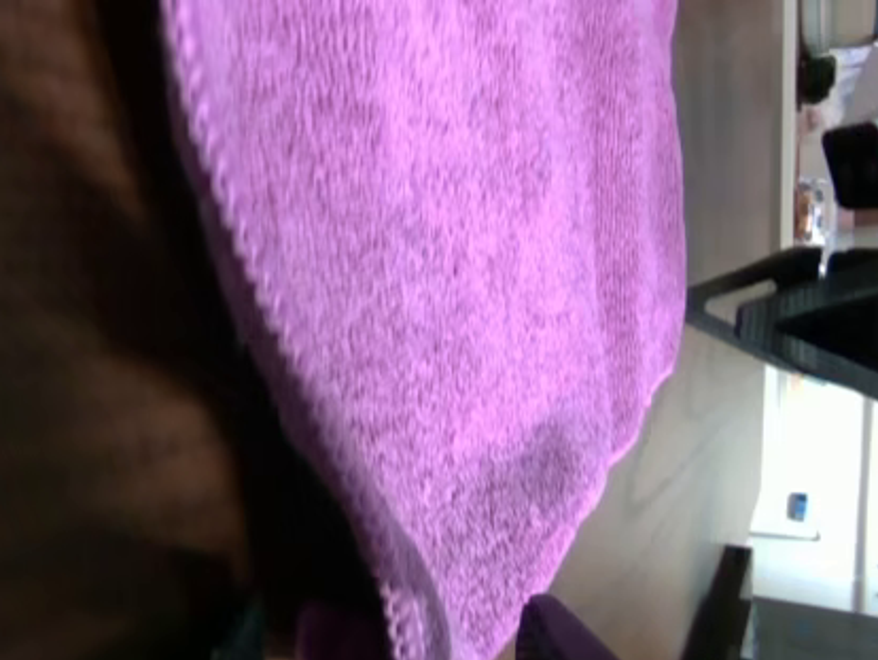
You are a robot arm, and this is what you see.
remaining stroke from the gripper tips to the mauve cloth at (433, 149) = 7 centimetres
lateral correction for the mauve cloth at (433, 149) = right
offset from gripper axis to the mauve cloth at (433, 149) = right by 1 centimetre / up by 5 centimetres
